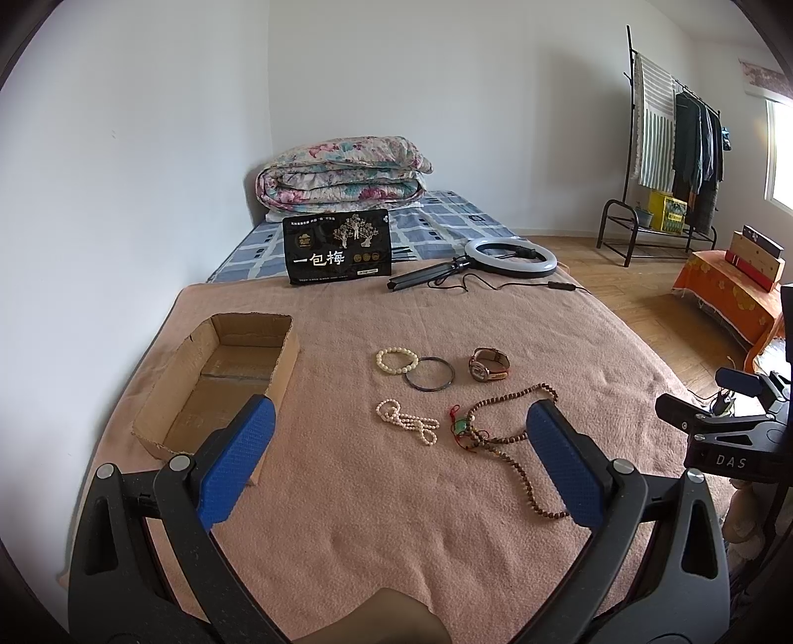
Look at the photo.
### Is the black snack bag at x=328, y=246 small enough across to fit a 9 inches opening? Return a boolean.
True

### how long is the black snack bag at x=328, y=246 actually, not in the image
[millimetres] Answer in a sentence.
Lengthwise, the black snack bag at x=328, y=246 comes in at around 235 millimetres.

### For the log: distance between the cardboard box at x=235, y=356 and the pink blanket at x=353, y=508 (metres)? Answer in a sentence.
The distance separating the cardboard box at x=235, y=356 and the pink blanket at x=353, y=508 is roughly 0.319 metres.

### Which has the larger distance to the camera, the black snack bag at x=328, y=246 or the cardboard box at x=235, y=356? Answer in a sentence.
Ranking the black snack bag at x=328, y=246 and the cardboard box at x=235, y=356 by depth, the farther comes out as the black snack bag.

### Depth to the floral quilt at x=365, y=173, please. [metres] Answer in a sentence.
The floral quilt at x=365, y=173 appears at a camera distance of 1.180 metres.

